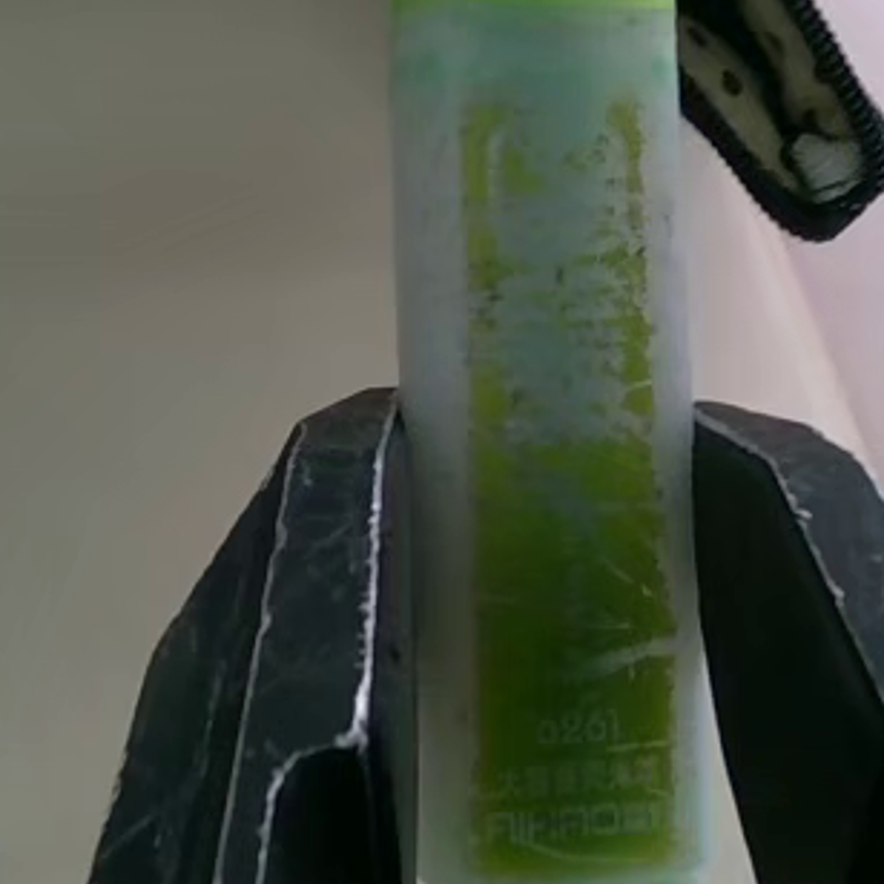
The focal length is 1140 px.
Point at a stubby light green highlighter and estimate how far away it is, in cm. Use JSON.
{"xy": [535, 70], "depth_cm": 9.1}
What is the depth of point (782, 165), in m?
0.171
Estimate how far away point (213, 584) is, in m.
0.068
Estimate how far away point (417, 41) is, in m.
0.092
